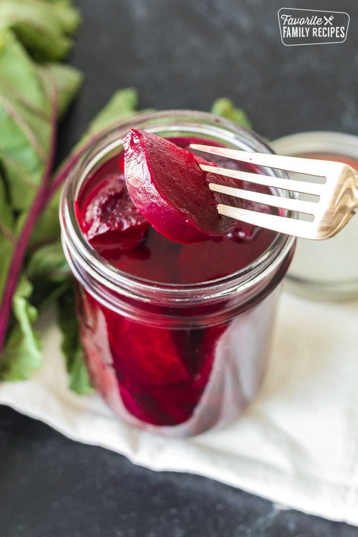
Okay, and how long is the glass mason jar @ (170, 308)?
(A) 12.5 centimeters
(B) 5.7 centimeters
A
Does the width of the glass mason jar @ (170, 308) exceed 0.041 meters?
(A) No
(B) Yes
B
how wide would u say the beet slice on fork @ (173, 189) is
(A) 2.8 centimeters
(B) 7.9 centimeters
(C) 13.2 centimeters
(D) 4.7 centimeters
A
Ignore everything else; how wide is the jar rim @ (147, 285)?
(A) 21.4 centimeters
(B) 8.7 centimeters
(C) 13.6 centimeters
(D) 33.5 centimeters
B
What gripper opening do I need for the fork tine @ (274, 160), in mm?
4 millimeters
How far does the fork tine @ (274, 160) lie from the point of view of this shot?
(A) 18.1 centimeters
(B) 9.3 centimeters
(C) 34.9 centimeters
C
